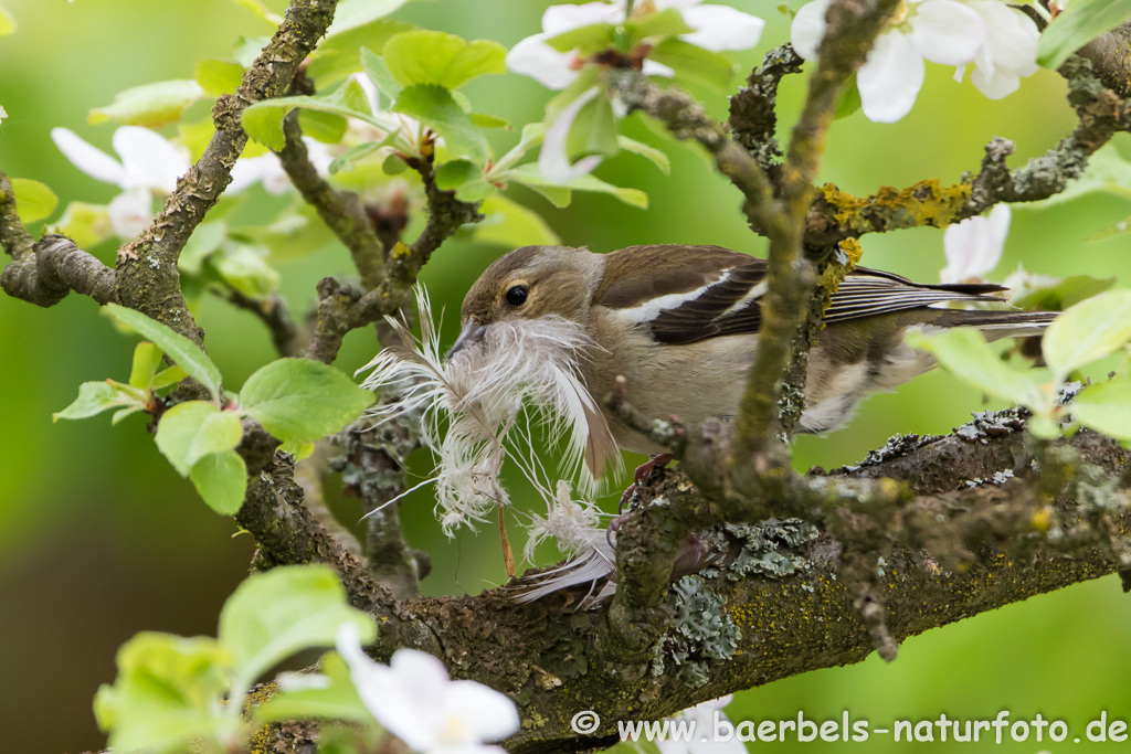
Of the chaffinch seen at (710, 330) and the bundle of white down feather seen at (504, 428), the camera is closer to the bundle of white down feather.
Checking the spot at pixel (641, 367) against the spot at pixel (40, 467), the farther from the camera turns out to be the spot at pixel (40, 467).
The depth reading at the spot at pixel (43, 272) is 0.254m.
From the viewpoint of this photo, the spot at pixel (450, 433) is 0.264m away.
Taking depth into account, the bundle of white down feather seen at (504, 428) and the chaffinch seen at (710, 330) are 0.077m apart.
